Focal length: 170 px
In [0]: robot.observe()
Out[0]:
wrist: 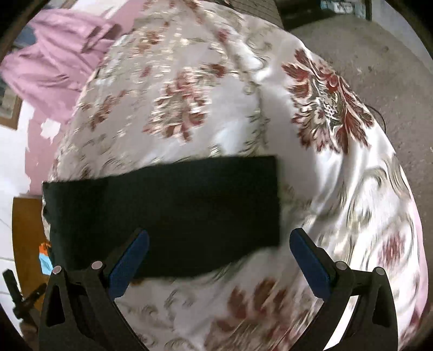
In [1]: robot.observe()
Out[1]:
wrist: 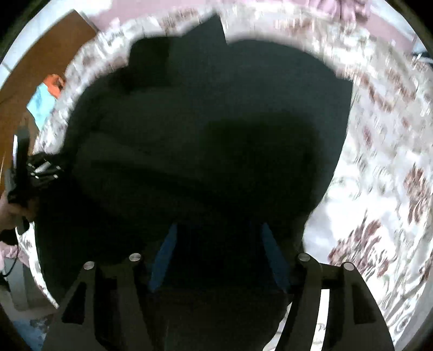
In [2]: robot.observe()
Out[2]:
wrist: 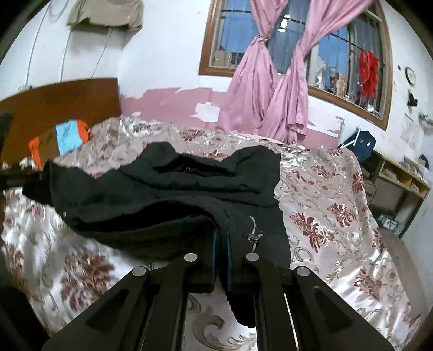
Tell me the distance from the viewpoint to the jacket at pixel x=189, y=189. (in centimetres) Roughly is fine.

43

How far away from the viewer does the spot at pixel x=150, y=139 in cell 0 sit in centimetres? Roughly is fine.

24

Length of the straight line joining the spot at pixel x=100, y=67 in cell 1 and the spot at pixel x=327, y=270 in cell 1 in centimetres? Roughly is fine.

61

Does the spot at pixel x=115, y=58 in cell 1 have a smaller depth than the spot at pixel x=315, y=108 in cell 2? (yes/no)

Yes

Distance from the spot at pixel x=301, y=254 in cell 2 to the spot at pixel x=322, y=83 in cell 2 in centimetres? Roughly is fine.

137

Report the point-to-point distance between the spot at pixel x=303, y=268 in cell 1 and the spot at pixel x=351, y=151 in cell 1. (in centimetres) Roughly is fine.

16

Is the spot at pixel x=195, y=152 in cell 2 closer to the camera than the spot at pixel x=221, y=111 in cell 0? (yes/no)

No

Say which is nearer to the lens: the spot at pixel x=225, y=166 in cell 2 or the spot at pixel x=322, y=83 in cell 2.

spot at pixel x=225, y=166 in cell 2

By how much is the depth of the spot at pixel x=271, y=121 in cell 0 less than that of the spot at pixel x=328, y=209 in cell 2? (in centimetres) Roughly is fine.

40

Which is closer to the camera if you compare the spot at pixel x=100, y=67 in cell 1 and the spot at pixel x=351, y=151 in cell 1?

spot at pixel x=351, y=151 in cell 1

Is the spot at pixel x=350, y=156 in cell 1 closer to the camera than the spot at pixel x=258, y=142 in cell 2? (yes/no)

Yes

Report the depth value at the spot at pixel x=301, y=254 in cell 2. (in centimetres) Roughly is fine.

33

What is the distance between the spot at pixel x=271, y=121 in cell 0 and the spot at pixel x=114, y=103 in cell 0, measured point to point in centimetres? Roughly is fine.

34

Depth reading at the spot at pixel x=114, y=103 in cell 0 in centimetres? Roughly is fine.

30

